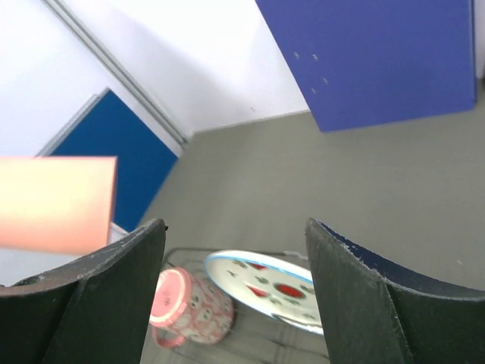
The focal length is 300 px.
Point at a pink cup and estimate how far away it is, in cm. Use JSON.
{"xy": [191, 309], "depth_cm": 41.2}
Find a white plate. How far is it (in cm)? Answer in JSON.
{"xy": [273, 286], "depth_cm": 36.4}
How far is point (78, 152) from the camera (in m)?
0.738
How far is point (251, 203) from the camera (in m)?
0.661
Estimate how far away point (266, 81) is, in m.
0.742
